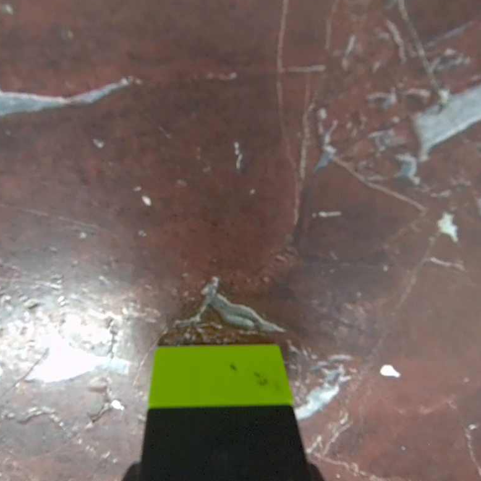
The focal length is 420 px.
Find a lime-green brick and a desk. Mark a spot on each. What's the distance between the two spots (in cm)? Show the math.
Lime-green brick: at (219, 377), depth ≈ 9.7 cm
Desk: at (470, 201), depth ≈ 9.8 cm
Gap in the image plane ≈ 7.0 cm
Depth gap = 9.8 − 9.7 = 0.1 cm
Distance = √(gap in the image plane² + depth gap²) = √(7.0² + 0.1²) = 7.0 cm
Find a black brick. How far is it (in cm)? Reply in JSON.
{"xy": [219, 433], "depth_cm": 8.4}
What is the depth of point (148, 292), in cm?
10.2
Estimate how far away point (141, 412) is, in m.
0.116
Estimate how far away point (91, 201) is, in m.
0.093
